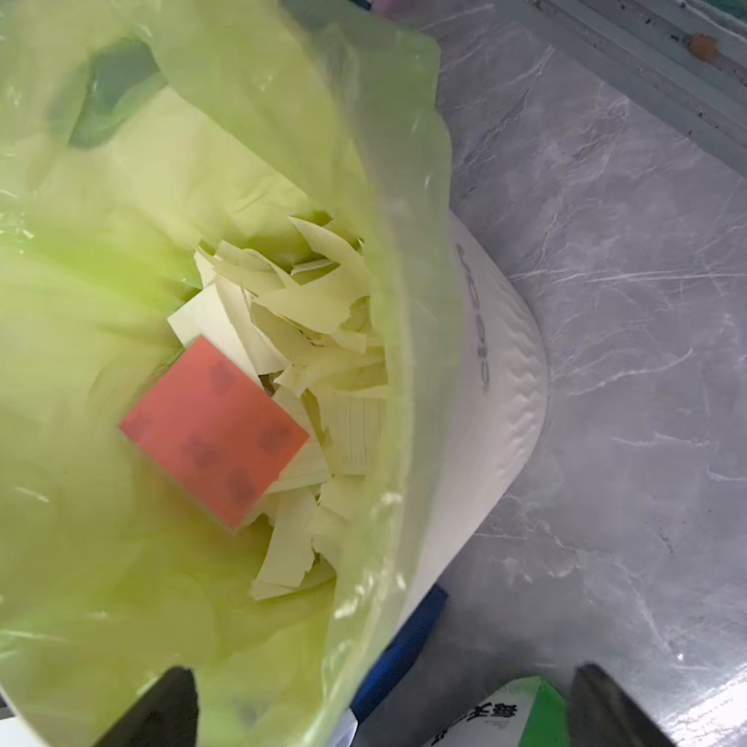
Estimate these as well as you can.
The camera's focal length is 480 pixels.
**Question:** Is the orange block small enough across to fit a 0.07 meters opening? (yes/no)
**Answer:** no

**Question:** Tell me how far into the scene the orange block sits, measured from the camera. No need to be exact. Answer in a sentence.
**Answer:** The depth of the orange block is 0.30 meters.

